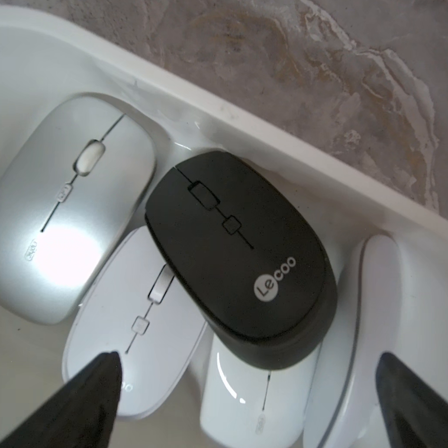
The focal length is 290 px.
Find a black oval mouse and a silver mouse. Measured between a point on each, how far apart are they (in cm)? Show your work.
Black oval mouse: pixel (243, 251), depth: about 12.0 cm
Silver mouse: pixel (64, 201), depth: about 13.7 cm
Offset in the image plane: about 8.7 cm
Depth offset = 13.7 - 12.0 = 1.7 cm
Total distance = sqrt(offset in the image plane^2 + depth offset^2) = sqrt(8.7^2 + 1.7^2) = 8.9 cm
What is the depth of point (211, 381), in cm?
14.1
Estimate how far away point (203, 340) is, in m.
0.16
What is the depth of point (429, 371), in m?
0.13
